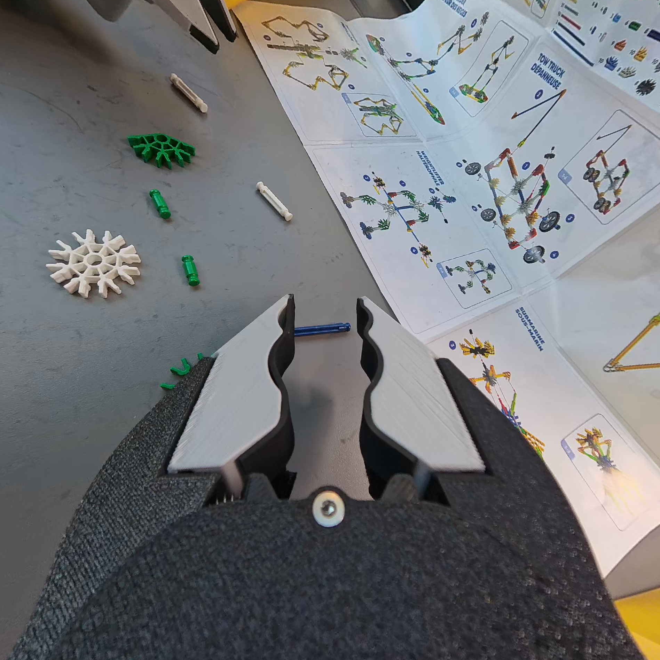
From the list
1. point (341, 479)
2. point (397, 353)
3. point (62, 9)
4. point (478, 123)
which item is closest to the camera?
point (397, 353)

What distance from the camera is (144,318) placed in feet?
0.484

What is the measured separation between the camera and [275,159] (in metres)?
0.218

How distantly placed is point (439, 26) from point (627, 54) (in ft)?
0.759

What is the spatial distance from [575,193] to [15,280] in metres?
0.385

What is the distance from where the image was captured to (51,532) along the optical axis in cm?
10.9

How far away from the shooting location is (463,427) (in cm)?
7.2

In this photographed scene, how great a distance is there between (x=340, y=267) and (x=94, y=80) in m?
0.206

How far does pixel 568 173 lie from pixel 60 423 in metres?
0.385

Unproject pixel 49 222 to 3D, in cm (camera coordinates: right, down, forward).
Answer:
(-14.8, -5.7, 14.8)

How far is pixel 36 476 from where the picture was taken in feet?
0.372

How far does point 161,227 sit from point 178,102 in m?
0.112

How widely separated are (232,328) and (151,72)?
0.209 m

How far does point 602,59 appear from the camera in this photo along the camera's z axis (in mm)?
208

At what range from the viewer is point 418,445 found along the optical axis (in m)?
0.067

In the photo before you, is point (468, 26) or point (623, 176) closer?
point (623, 176)

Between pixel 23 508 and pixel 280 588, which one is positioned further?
pixel 23 508

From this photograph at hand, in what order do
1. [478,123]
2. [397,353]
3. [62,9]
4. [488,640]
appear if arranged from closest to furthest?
[488,640]
[397,353]
[62,9]
[478,123]

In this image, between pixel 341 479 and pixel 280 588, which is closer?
pixel 280 588

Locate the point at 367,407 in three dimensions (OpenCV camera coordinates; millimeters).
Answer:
(10, 21, 77)

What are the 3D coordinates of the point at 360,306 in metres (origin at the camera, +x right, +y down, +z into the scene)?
(0.014, -0.011, 0.129)

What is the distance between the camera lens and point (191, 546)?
4.7 centimetres

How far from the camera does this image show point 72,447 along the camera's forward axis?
0.394 feet
